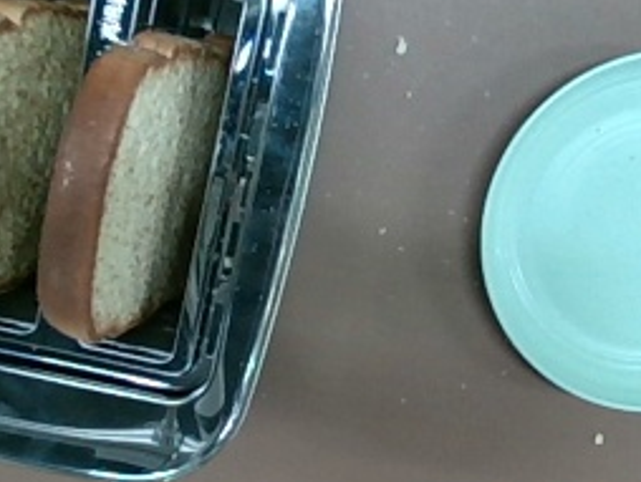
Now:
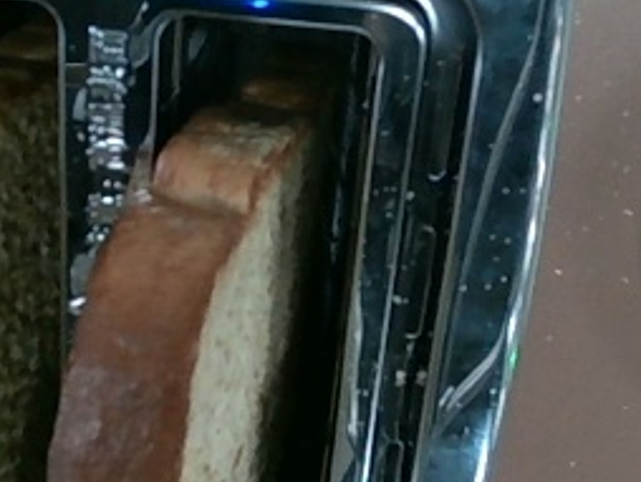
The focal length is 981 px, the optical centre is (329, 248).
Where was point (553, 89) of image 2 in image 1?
[329, 32]
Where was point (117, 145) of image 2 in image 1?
[115, 30]
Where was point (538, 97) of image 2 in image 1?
[318, 32]
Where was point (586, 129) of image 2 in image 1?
[426, 150]
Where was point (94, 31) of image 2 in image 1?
out of view
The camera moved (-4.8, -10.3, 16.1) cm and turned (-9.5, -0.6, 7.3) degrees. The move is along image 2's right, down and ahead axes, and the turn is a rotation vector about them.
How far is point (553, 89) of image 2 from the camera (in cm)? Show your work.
Same point in image 1: (329, 32)
Lens distortion: small
Corrected for the turn = (329, 32) rotated by (9.5, 0.6, -7.3) degrees = (300, -145)
Parallax in x = 300 − 553 = -253 px
Pixels from centre = 300 − 329 = -29 px
Depth = (focal length × move right − pixels from centre × move ahead) / parallax = (981 × (-4.8) − (-29) × 16.1) / (-253) = (-4708.8 − (-466.9)) / (-253) = -4241.9 / (-253) = 16.8 cm
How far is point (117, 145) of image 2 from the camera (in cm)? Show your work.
Same point in image 1: (115, 30)
Lens distortion: small
Corrected for the turn = (115, 30) rotated by (9.5, 0.6, -7.3) degrees = (77, -117)
Parallax in y = -117 − 145 = -262 px
Pixels from centre = -117 − 248 = -365 px
Depth = (focal length × move down − pixels from centre × move ahead) / parallax = (981 × (-10.3) − (-365) × 16.1) / (-262) = (-10104.3 − (-5876.5)) / (-262) = -4227.8 / (-262) = 16.1 cm
